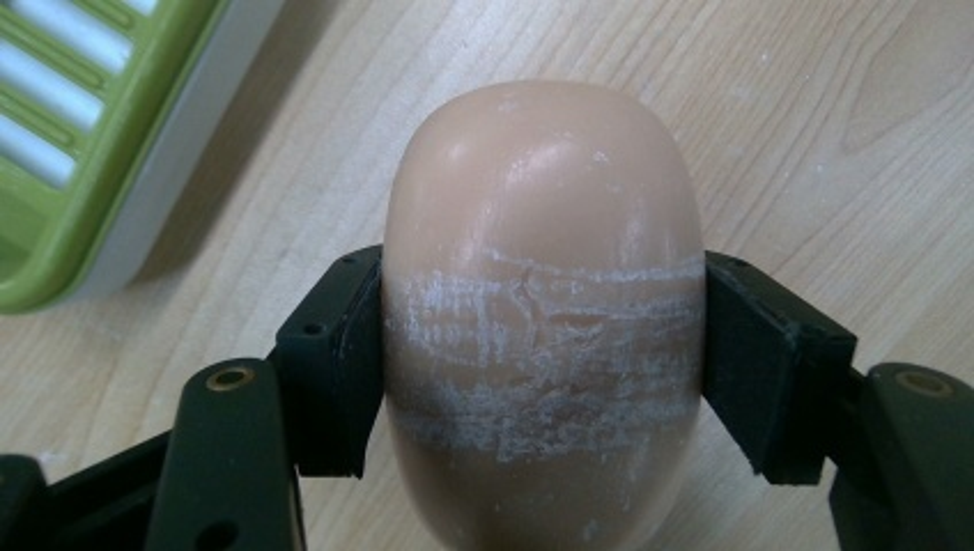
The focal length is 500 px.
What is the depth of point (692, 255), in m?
0.073
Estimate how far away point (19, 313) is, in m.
0.117
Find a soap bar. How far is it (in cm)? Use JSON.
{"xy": [543, 258], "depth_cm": 6.4}
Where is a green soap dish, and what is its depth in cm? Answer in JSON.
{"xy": [122, 70], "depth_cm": 10.4}
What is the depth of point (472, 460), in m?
0.071
